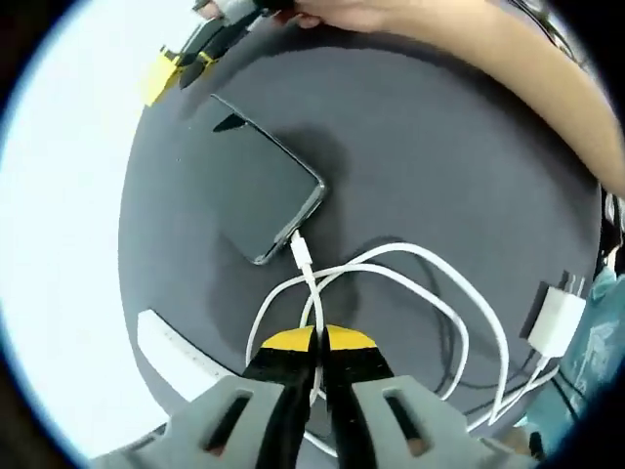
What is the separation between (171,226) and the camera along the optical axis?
19.2 centimetres

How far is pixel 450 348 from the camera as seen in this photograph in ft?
0.351

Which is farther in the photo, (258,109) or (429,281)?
(258,109)

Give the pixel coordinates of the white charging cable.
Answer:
(314,294)

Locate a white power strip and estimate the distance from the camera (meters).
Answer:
(181, 354), 0.168 meters

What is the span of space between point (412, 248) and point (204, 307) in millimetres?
192

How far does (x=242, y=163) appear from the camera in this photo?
0.154m

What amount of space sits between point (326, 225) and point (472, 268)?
10.2 cm

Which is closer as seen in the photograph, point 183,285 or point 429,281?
point 429,281

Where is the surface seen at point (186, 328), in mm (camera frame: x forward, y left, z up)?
(194, 155, -111)

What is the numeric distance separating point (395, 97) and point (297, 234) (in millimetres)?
120

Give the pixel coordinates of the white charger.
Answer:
[555, 320]

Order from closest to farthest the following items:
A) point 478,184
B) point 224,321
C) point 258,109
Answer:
1. point 478,184
2. point 258,109
3. point 224,321

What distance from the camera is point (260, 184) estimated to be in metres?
0.149

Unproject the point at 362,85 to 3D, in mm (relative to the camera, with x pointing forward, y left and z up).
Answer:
(120, -35, 111)

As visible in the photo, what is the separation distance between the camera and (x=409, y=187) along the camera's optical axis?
0.379 ft

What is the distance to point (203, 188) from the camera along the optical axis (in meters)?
0.171

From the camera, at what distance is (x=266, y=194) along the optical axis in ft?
0.483

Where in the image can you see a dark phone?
(264,191)

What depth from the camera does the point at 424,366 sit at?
11.3 cm

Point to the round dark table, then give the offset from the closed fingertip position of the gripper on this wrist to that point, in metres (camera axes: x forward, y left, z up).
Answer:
(430, 166), offset (-0.014, -0.074, 0.094)

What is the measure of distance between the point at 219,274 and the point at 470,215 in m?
0.199
